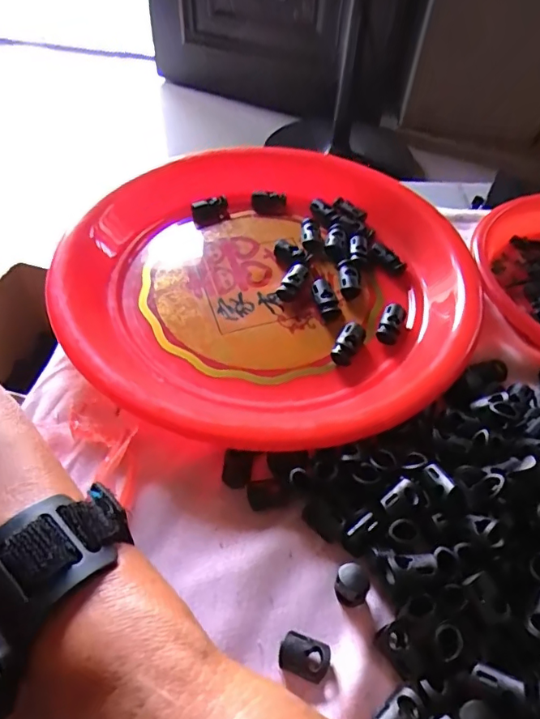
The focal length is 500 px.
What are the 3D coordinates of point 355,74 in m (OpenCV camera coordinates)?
(0.188, -0.628, 1.095)

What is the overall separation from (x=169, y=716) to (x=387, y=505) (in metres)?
0.13

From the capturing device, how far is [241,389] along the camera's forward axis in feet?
0.93

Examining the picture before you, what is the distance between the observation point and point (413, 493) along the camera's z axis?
0.758 ft

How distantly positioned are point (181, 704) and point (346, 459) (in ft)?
0.42

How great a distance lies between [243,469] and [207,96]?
1448mm

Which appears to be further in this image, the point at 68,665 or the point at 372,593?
the point at 372,593

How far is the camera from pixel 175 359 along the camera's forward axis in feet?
0.96

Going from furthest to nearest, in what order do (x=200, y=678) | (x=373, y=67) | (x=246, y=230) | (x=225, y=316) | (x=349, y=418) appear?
(x=373, y=67) → (x=246, y=230) → (x=225, y=316) → (x=349, y=418) → (x=200, y=678)

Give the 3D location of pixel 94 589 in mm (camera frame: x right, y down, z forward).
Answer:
(-57, 74, 160)

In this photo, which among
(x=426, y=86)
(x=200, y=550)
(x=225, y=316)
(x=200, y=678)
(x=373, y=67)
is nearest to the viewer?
(x=200, y=678)

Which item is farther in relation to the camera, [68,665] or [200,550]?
[200,550]

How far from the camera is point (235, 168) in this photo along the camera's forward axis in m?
0.38

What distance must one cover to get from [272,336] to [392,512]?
0.13 meters

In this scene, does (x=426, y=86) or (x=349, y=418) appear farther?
(x=426, y=86)

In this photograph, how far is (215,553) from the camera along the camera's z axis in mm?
226

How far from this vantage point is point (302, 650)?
7.79 inches

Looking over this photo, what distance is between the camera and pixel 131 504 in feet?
0.78

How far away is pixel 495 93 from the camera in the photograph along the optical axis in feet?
4.18

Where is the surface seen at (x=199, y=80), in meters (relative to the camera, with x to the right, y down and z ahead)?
(-0.194, -0.772, 1.374)

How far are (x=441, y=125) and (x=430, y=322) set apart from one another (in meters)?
1.29

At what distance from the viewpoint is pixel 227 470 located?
247 mm

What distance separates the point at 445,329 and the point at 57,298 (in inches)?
8.82
